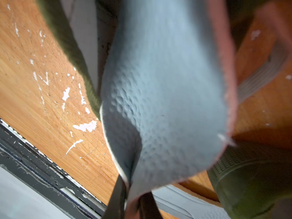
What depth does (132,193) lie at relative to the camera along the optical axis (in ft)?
0.233

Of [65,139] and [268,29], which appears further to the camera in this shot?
[65,139]

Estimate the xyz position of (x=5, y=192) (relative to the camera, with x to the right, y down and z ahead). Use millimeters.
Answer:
(-361, 198, 278)

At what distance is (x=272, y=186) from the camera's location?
0.366ft

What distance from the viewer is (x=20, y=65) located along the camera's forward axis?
0.440 feet

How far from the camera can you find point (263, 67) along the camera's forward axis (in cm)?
12.3

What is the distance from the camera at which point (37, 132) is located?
180 mm

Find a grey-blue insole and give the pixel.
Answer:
(165, 94)

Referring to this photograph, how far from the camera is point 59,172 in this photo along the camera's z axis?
22.3 cm

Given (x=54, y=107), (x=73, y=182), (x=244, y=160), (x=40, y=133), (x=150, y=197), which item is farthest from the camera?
(x=73, y=182)

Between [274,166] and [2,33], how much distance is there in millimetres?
302

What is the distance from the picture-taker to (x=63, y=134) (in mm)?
178

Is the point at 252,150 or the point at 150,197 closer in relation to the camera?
the point at 150,197

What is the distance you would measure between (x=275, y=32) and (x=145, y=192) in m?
0.151

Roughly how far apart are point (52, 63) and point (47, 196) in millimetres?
295

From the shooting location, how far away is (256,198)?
112 mm

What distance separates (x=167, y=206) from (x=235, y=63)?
0.218 metres

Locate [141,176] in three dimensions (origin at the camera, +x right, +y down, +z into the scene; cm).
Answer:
(-0.3, 3.7, 7.4)
